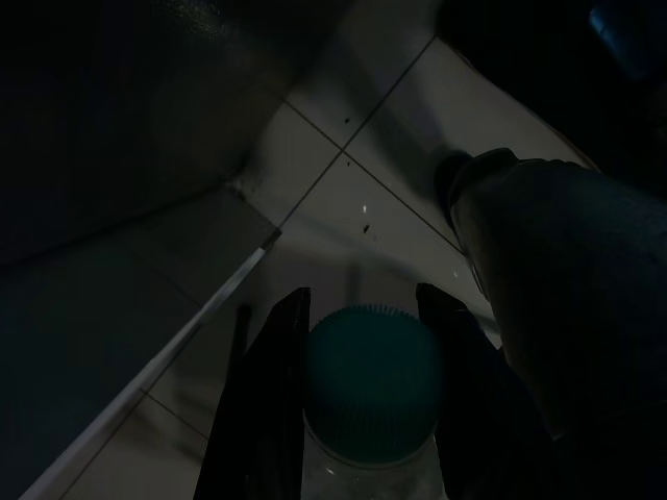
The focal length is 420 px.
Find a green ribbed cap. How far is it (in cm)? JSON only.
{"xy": [373, 367], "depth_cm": 7.9}
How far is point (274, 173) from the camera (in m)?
0.64
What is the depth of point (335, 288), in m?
0.67
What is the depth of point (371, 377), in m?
0.08
